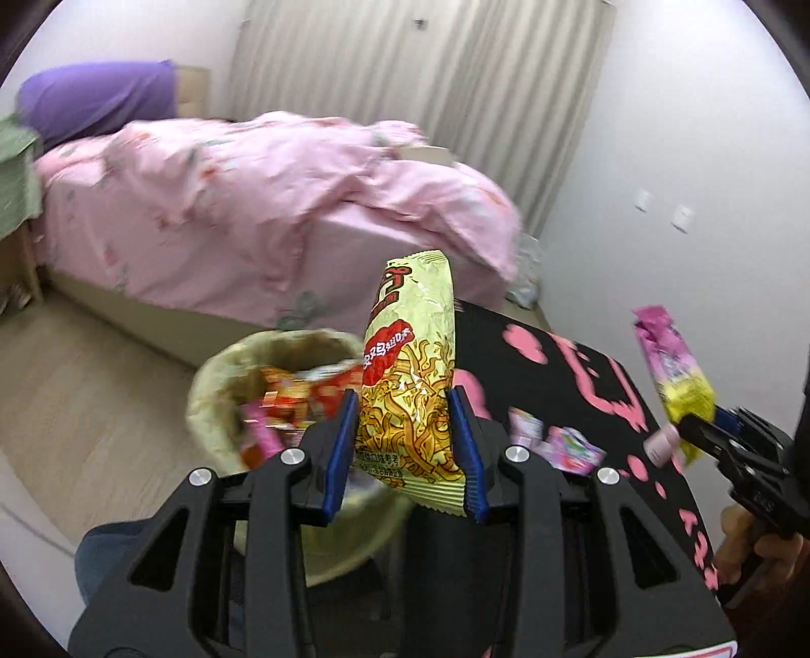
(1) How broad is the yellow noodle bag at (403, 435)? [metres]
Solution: 0.034 m
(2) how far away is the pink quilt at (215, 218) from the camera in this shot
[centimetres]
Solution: 43.2 cm
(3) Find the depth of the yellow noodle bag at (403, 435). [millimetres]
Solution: 100 mm
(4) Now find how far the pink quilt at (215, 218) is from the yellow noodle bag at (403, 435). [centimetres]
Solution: 50.3 cm
